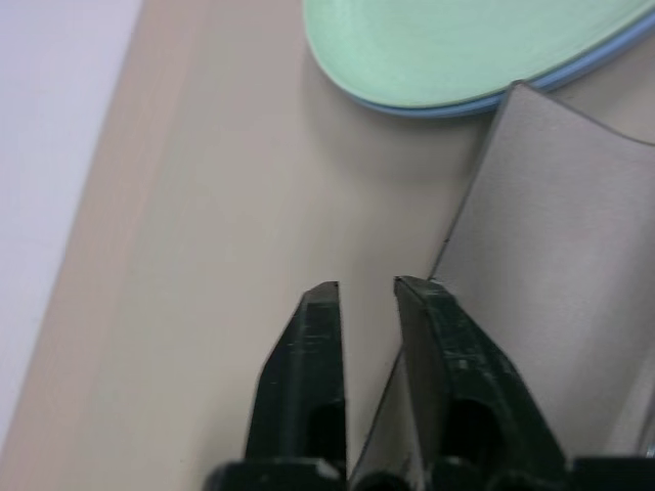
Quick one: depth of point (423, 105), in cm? Approximately 17.3 cm.
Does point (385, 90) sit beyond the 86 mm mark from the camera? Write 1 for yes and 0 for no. 1
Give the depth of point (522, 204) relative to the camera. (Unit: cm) About 13.6 cm.
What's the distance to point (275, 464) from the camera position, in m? I'd estimate 0.055 m.
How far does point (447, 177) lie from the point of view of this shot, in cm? It's roughly 18.2 cm from the lens.
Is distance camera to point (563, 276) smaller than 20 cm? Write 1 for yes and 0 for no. 1
